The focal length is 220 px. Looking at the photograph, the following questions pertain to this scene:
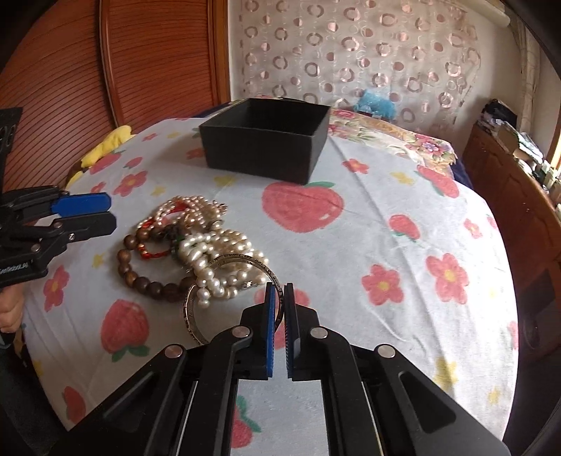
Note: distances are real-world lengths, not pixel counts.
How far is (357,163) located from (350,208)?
9.4 centimetres

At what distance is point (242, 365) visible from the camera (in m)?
0.07

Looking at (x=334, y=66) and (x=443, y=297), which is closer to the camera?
(x=443, y=297)

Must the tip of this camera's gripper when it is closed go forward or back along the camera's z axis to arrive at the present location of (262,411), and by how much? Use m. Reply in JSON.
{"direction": "back", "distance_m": 0.036}

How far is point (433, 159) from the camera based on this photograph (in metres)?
0.88

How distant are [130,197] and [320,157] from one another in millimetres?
245

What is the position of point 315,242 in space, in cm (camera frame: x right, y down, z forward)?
(2.8, 0.5, 17.3)

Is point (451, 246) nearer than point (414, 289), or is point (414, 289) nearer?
point (414, 289)

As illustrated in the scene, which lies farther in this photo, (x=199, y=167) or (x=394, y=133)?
(x=394, y=133)

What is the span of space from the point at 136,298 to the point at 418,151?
4.171ft

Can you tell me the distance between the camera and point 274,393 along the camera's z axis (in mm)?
101

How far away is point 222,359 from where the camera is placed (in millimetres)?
63

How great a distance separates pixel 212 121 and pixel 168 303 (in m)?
0.20

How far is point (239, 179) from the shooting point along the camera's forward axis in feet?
0.75

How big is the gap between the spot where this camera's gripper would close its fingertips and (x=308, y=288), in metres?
0.03

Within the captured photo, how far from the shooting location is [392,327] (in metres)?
0.12

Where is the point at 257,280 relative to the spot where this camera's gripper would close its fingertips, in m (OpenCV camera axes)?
(-0.016, -0.007, 0.015)

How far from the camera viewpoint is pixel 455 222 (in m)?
0.19

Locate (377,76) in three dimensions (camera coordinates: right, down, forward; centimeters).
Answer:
(85.3, -140.2, 136.0)

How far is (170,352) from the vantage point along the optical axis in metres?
0.06

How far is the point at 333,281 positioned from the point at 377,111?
1.94m

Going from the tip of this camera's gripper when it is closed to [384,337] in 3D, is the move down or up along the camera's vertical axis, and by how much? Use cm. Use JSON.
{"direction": "down", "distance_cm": 3.1}

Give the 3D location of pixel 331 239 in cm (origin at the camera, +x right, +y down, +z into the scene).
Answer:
(4.3, 0.3, 17.5)

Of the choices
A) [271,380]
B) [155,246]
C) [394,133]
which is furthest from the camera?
[394,133]

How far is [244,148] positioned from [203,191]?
0.206ft

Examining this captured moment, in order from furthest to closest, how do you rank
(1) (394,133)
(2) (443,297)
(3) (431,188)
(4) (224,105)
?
(4) (224,105)
(1) (394,133)
(3) (431,188)
(2) (443,297)

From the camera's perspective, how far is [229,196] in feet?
0.69
